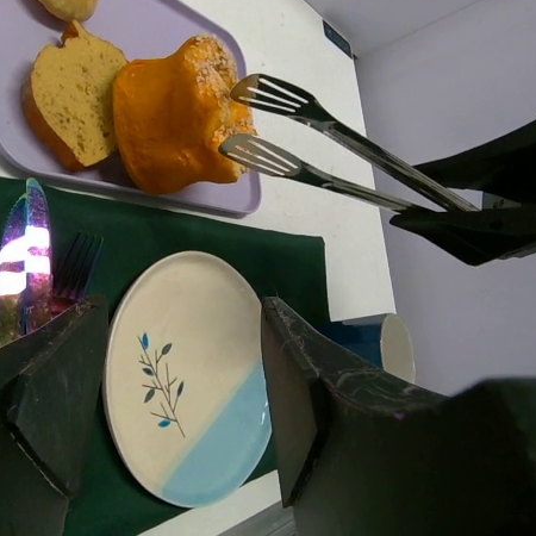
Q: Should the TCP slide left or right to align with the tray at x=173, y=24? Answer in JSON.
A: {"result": "left"}
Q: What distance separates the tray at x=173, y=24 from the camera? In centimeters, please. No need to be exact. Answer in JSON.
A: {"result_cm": 49}
